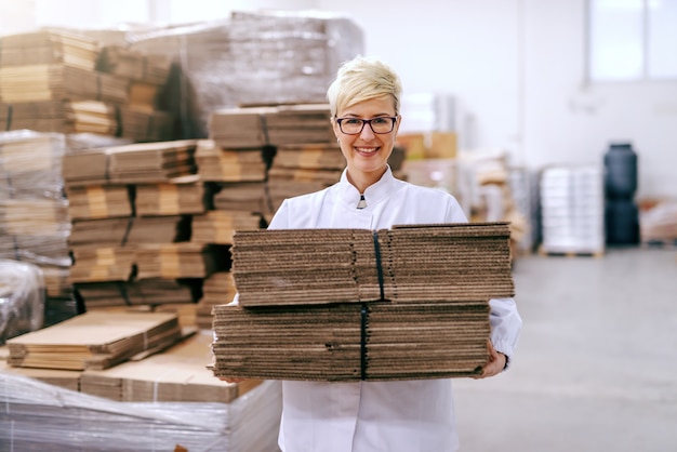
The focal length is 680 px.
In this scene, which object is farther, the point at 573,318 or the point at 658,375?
the point at 573,318

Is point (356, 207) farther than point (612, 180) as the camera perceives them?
No

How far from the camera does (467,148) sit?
14.2 meters

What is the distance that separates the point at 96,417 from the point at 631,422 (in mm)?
3476

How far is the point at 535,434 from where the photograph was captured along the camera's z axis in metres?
4.55

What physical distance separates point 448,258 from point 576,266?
9921 millimetres

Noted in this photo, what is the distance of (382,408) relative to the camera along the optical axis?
2.04 meters

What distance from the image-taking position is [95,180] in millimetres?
4512

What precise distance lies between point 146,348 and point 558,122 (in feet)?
38.0

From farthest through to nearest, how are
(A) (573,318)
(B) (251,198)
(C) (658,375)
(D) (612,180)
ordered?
1. (D) (612,180)
2. (A) (573,318)
3. (C) (658,375)
4. (B) (251,198)

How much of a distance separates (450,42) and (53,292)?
36.9 ft

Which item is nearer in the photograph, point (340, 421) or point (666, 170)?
point (340, 421)

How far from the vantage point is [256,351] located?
74.1 inches

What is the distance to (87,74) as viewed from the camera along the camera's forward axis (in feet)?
16.4

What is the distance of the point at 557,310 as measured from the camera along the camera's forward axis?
7965mm

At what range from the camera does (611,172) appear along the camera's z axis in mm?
12805

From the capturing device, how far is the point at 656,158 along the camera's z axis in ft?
43.7

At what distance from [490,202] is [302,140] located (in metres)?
6.90

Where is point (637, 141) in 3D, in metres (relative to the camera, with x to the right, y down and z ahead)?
(5.85, -1.66, 13.38)

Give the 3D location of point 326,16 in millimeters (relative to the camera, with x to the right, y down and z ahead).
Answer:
(-98, -1651, 5398)

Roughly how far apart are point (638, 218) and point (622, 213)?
13.6 inches

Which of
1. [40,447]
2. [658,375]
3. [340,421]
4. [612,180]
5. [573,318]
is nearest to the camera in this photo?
[340,421]

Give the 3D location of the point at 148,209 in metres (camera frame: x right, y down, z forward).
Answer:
(-1.27, -0.11, 4.59)
